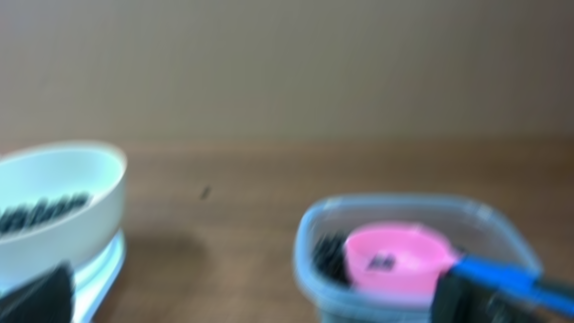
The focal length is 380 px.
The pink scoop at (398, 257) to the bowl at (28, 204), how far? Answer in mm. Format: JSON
{"estimate_mm": 371}

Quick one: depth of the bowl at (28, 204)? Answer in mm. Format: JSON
{"estimate_mm": 385}

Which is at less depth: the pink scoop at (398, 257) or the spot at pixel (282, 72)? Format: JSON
{"estimate": "pink scoop at (398, 257)"}

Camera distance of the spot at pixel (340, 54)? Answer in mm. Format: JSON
{"estimate_mm": 572}

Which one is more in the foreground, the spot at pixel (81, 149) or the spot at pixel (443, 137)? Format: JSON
{"estimate": "spot at pixel (81, 149)"}

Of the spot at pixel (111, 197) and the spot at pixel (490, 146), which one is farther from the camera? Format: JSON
{"estimate": "spot at pixel (490, 146)"}

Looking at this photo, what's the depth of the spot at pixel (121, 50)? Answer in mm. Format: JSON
{"estimate_mm": 582}

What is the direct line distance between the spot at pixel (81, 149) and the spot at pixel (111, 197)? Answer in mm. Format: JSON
{"estimate_mm": 100}

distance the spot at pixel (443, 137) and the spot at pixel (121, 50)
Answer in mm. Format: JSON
{"estimate_mm": 529}

